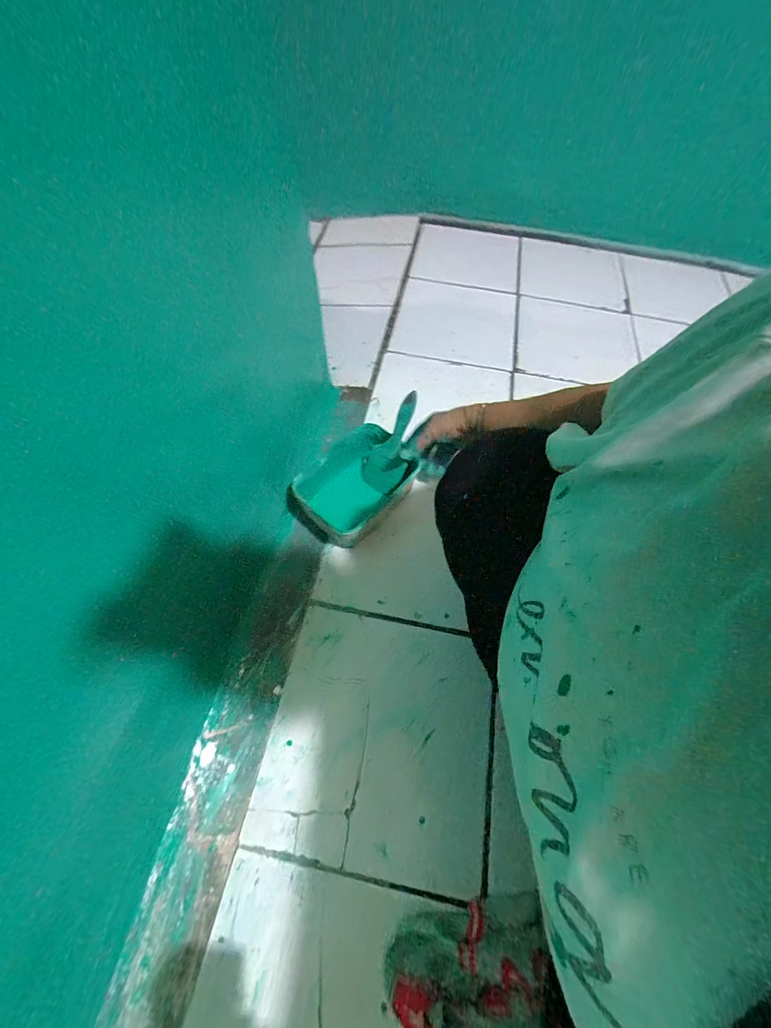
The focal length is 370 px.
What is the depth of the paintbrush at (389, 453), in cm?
64.3
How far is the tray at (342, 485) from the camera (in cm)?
66.8
